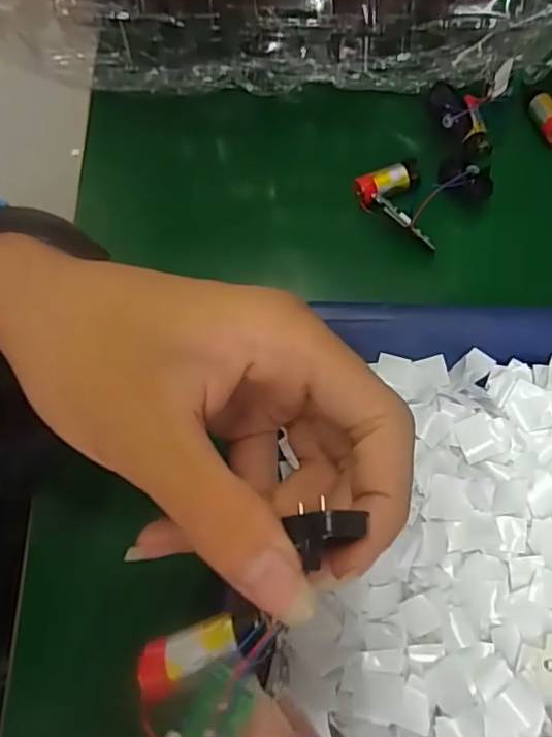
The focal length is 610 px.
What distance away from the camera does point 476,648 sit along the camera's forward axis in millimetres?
241

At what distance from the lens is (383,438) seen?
0.525ft

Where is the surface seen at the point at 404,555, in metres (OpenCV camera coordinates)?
(0.055, 0.079, 0.252)

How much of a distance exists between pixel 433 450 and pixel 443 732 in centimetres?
10.9

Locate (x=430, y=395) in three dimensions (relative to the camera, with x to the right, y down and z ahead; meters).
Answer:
(0.074, 0.013, 0.281)

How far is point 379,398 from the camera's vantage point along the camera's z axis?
161 millimetres

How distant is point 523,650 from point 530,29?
0.995ft

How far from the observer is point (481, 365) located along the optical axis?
0.282 m

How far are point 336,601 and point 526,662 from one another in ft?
0.266

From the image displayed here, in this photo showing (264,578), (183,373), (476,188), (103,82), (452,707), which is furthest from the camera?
(103,82)

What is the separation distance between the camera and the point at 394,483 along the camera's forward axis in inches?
6.18

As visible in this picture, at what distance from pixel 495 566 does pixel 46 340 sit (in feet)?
0.649

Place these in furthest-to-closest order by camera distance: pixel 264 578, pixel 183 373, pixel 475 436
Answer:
pixel 475 436
pixel 183 373
pixel 264 578

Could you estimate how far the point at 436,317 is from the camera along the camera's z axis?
0.906 feet

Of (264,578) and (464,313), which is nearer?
(264,578)

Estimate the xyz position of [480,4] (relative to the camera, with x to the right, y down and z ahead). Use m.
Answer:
(0.106, -0.189, 0.300)

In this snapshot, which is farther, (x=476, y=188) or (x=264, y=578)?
(x=476, y=188)

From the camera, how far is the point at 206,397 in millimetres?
167

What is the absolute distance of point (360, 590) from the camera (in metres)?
0.252

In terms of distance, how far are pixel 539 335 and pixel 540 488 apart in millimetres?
71

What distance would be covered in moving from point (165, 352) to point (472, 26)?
26.5 cm

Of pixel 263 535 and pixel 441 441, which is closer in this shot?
pixel 263 535

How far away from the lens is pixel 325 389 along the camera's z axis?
16.3cm
